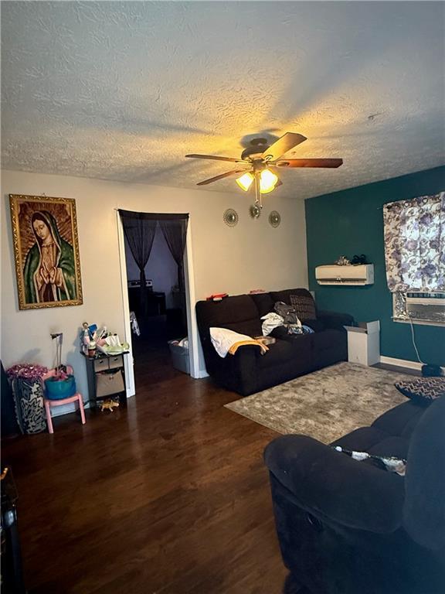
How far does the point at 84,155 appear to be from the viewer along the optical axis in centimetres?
293

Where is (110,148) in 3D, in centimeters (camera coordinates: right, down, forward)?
(-94, -125, 280)

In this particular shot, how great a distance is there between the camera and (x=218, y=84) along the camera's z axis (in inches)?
75.3

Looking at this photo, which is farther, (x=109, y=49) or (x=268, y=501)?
(x=268, y=501)

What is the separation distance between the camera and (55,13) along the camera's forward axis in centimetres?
132

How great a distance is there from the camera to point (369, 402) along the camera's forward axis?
3420 mm

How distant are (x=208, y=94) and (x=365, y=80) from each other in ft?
3.05

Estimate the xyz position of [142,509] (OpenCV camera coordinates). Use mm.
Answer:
(-501, 1330, 2088)

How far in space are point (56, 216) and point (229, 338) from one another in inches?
90.3

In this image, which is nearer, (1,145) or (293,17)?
(293,17)

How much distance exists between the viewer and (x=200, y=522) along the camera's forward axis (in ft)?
6.43

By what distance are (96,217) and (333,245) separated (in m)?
3.63

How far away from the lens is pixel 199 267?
450 cm

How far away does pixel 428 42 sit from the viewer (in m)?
1.65

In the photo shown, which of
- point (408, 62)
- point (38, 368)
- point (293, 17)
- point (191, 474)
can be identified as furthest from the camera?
point (38, 368)

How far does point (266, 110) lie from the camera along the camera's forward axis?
2.25m

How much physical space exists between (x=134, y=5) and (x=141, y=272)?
3.42 metres

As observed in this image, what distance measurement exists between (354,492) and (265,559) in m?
0.86

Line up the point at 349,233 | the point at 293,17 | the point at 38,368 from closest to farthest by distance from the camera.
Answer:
the point at 293,17, the point at 38,368, the point at 349,233

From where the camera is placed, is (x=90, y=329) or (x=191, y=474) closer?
(x=191, y=474)

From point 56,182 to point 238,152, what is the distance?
1.92m

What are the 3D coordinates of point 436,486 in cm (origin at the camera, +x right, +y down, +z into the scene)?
(65, 58, 102)

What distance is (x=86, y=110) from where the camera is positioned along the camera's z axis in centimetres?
212
